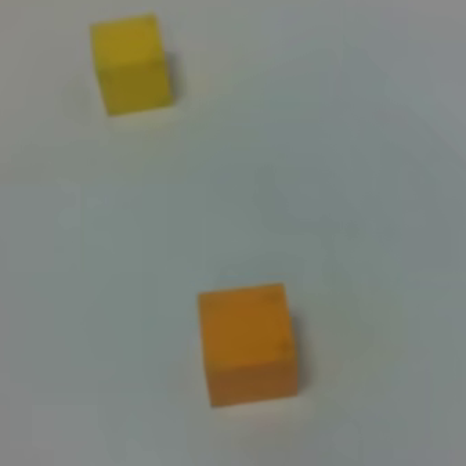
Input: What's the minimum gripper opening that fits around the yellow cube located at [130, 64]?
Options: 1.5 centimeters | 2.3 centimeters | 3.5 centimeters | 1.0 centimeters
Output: 3.5 centimeters
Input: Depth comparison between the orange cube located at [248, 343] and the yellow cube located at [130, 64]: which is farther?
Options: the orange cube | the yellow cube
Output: the yellow cube
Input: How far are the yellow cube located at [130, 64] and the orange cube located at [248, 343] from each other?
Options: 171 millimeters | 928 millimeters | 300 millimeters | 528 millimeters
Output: 171 millimeters
